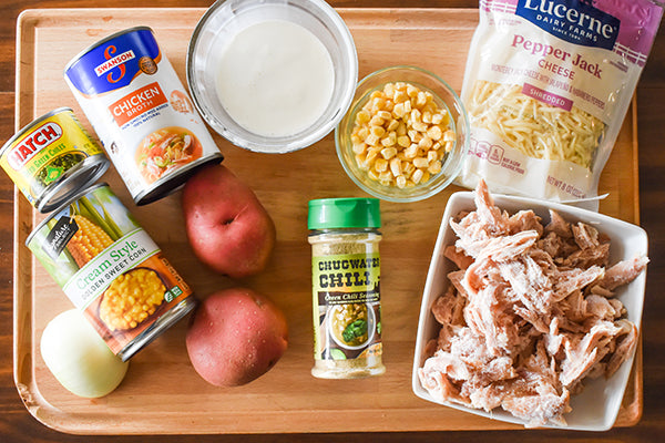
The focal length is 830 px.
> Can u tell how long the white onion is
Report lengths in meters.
0.067 meters
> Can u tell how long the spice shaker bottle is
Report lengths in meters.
0.127 meters
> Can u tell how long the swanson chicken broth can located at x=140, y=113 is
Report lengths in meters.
0.111 meters
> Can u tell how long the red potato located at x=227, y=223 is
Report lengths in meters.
0.082 meters
